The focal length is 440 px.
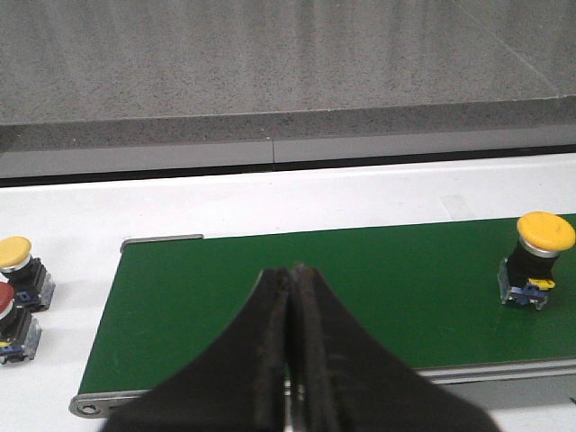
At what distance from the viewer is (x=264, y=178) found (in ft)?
2.012

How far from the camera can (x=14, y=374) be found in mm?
399

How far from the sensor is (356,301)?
0.368 m

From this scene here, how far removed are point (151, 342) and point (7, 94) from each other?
461 mm

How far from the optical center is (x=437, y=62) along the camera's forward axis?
664 millimetres

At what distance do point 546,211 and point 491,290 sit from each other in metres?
0.238

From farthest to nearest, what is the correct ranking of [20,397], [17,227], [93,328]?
[17,227], [93,328], [20,397]

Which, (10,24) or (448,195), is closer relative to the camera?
(448,195)

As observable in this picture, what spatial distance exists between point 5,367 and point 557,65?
76.7 centimetres

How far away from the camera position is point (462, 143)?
2.022 feet

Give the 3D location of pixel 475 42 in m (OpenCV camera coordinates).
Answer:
(0.299, -0.248, 0.717)

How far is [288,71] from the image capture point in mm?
655

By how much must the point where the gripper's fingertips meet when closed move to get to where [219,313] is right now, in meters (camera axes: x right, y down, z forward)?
(-0.057, 0.062, 0.248)

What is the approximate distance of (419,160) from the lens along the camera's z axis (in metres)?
0.632

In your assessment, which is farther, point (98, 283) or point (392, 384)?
point (98, 283)

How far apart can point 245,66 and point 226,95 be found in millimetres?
97

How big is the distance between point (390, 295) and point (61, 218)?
417mm

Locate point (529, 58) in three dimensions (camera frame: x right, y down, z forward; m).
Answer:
(0.358, -0.207, 0.665)

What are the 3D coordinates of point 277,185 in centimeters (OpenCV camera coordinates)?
(-1.5, -1.6, 60.0)

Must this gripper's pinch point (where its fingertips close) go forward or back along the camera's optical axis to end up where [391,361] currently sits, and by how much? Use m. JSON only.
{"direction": "back", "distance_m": 0.046}

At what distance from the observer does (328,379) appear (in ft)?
0.206

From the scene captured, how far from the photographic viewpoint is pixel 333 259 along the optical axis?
405 mm

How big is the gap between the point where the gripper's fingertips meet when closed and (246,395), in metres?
0.060

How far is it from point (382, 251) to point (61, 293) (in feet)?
1.098

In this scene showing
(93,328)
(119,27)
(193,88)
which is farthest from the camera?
(119,27)

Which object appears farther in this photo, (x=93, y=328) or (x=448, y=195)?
(x=448, y=195)

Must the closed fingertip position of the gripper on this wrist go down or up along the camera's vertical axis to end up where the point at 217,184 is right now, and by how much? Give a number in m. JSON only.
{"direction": "up", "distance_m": 0.052}
